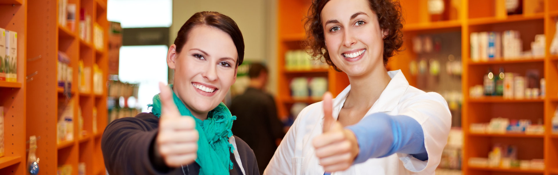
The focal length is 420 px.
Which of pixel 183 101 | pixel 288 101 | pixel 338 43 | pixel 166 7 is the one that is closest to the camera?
pixel 183 101

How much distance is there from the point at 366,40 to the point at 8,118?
1718 mm

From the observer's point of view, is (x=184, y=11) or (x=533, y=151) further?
(x=184, y=11)

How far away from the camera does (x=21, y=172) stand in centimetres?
202

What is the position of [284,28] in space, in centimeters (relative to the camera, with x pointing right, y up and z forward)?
(7, 75, 545)

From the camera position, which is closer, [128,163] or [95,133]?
[128,163]

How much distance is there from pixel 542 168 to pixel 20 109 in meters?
4.11

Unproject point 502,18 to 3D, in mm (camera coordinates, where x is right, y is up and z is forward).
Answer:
(2149, 659, 4074)

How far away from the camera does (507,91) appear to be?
4.08 metres

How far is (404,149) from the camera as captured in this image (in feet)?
3.40

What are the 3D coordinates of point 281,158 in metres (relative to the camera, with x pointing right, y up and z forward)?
(0.01, -0.31, 1.89)

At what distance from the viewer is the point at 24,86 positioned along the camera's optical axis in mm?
2037

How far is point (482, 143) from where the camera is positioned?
439cm

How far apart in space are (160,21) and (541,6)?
17.4 feet

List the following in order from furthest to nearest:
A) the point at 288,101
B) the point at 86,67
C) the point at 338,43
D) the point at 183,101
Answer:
the point at 288,101
the point at 86,67
the point at 338,43
the point at 183,101

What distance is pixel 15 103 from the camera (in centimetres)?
203

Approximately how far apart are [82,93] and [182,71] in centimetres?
234

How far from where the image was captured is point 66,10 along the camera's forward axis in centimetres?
298

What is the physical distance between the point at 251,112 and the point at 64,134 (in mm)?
1714

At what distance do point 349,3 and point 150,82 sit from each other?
5606 mm

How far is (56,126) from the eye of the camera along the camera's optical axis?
2545 millimetres

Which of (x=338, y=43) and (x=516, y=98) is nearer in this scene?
(x=338, y=43)

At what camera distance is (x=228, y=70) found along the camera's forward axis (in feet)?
4.59
